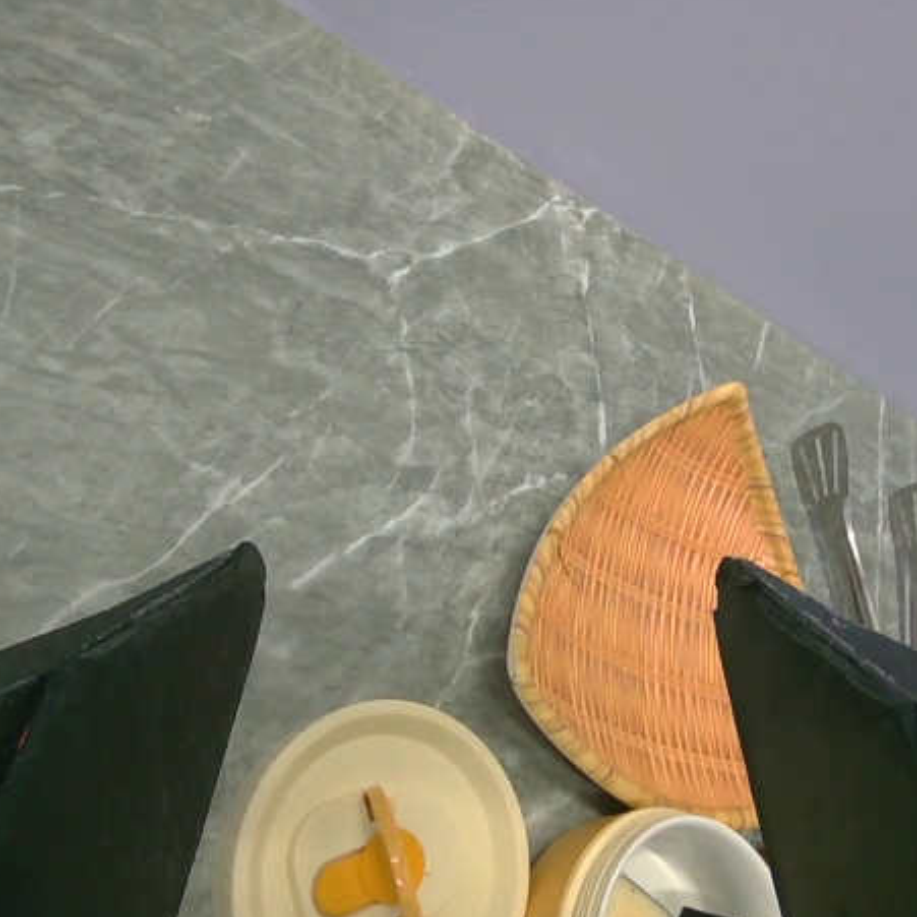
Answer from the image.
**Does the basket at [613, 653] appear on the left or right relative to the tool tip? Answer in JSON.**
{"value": "right"}

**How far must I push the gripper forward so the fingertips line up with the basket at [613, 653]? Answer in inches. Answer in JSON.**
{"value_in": 4.0}

